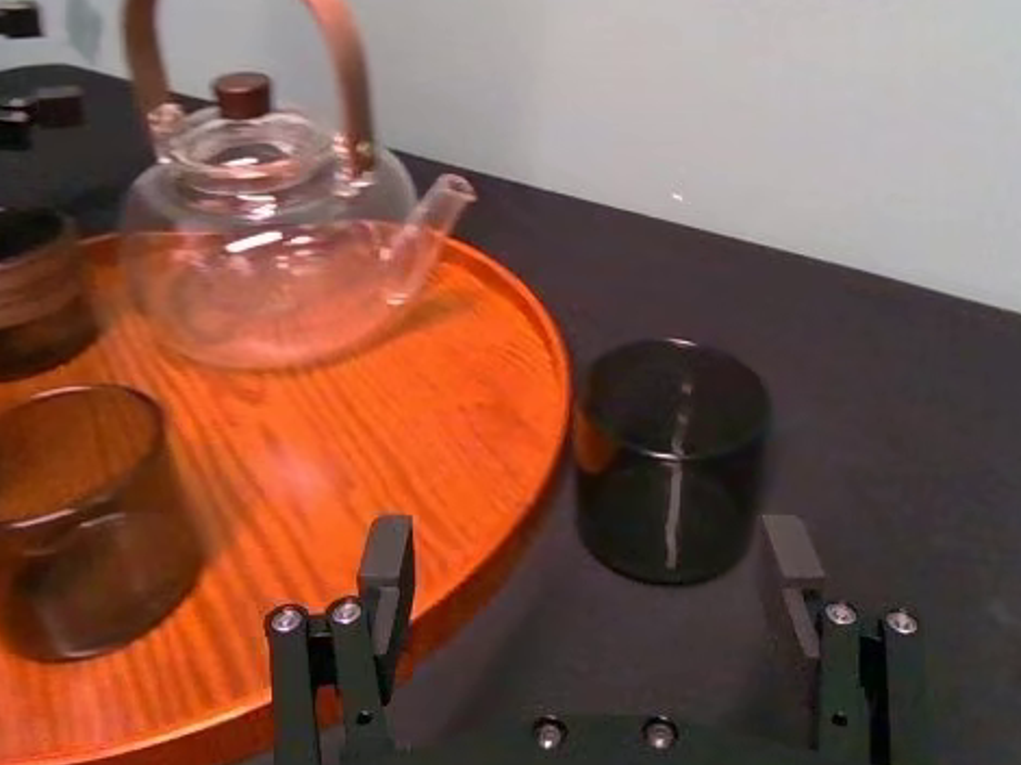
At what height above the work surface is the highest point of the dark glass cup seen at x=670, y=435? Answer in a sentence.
The top of the dark glass cup seen at x=670, y=435 is 57 mm above the work surface.

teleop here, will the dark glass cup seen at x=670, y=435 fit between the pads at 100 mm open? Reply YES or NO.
YES

